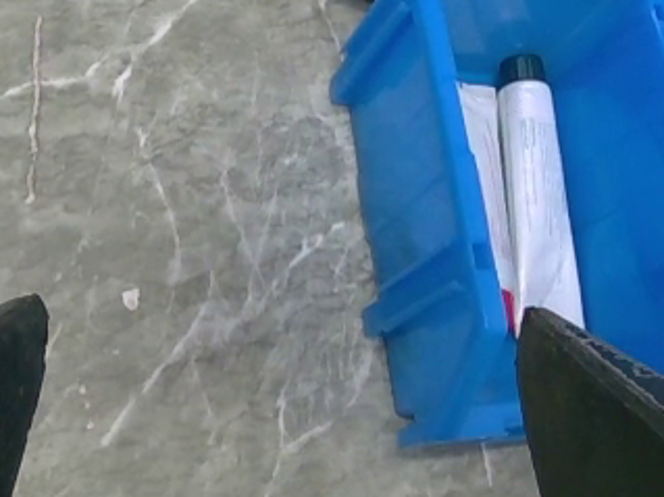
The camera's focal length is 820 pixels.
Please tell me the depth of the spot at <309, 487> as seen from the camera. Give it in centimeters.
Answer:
38.8 centimeters
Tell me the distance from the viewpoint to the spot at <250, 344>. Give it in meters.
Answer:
0.402 meters
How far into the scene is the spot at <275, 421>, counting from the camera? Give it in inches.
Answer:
15.5 inches
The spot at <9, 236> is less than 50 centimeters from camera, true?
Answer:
Yes
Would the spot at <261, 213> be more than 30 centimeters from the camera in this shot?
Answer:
Yes
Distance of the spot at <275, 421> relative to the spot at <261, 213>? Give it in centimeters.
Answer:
10.8 centimeters
